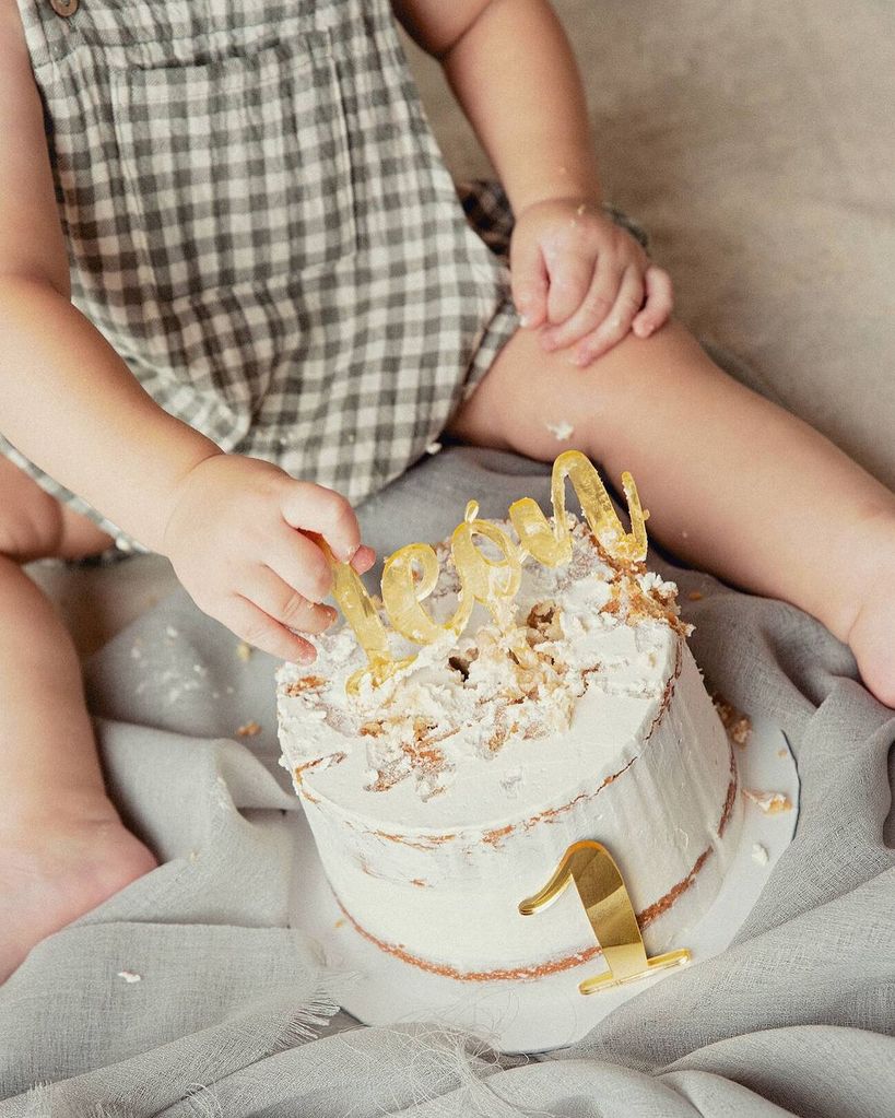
> At what distance from the camera does the gold acrylic cake topper @ (483, 569) appear?
681 millimetres
> I need the actual distance from the birthday cake @ (510, 746) to the gold number 1 topper @ (603, 915), not the on-screen one.
68 millimetres
> how far away is the gold number 1 topper @ (603, 915) from the camera in this shot
673 millimetres
